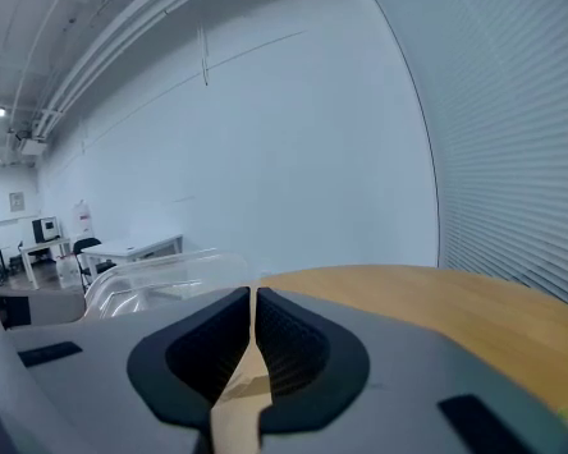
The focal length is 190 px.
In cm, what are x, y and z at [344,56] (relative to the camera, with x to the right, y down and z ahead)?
(45.3, -111.7, 98.6)

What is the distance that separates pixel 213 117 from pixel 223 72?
1.285 feet

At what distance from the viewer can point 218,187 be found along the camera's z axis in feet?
4.607

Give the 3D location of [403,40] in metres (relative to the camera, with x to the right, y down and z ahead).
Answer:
(0.653, -0.897, 0.635)

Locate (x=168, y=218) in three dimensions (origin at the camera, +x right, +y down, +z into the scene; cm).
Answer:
(-105.3, -5.4, 158.5)

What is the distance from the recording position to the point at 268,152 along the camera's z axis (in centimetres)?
126.1

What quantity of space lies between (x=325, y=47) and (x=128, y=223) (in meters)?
2.496

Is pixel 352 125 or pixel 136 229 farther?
pixel 136 229

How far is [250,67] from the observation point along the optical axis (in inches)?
44.41

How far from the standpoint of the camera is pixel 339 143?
45.11 inches

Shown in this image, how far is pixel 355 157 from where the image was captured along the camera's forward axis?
1.145 m

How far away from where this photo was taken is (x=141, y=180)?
158.2cm

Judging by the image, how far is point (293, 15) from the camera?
3.128 ft

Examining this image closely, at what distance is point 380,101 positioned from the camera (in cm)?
101.9

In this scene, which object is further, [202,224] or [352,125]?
[202,224]

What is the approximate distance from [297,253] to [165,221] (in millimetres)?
1224

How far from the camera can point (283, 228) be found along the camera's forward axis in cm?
136.1

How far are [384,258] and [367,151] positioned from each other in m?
0.698

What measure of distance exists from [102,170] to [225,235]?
1928 mm

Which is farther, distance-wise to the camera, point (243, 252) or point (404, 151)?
point (243, 252)

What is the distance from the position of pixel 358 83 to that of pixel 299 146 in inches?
22.91
